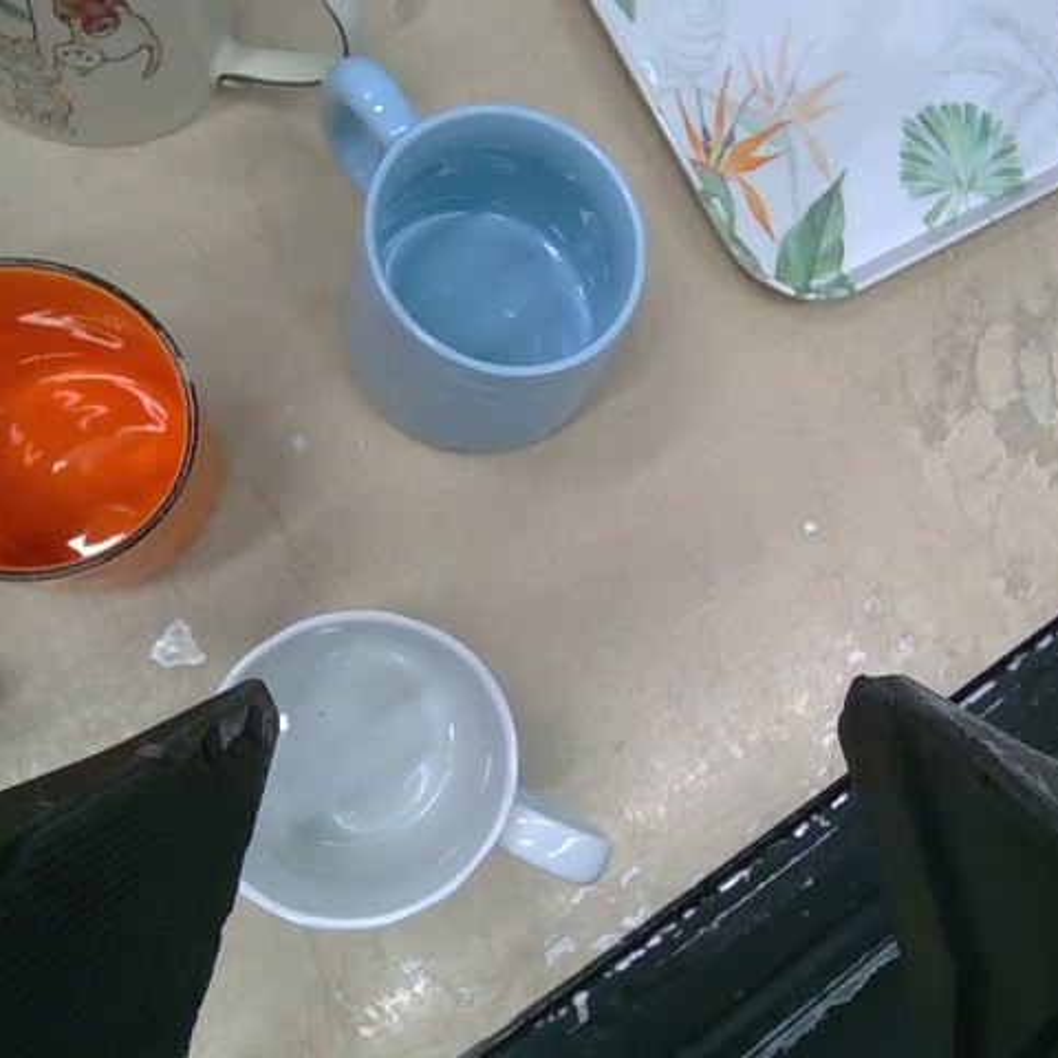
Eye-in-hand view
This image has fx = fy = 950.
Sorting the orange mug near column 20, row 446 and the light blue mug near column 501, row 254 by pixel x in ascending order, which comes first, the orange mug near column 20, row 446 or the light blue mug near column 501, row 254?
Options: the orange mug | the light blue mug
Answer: the orange mug
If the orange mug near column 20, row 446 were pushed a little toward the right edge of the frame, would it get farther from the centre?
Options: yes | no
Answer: no
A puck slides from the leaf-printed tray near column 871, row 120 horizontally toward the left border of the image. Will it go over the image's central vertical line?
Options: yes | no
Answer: yes
